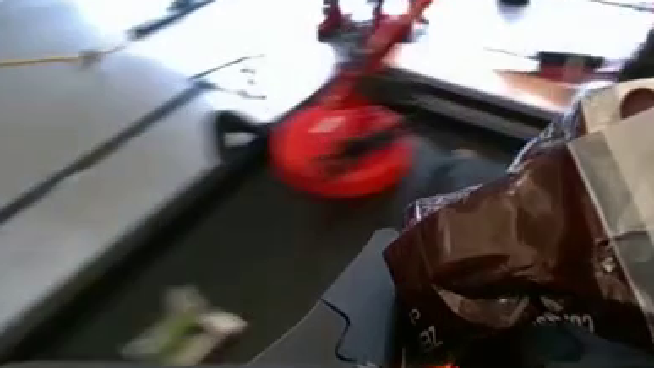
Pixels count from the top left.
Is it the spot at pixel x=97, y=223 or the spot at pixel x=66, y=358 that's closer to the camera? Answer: spot at pixel x=66, y=358
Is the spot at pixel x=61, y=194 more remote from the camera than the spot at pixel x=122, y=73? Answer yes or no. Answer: no
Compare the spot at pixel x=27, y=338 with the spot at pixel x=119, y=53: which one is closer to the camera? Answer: spot at pixel x=27, y=338
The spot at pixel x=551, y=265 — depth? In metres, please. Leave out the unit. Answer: 0.07
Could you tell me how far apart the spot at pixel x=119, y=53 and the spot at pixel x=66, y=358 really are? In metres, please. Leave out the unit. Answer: 2.53
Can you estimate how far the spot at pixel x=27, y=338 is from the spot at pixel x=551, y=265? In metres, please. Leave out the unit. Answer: 0.47
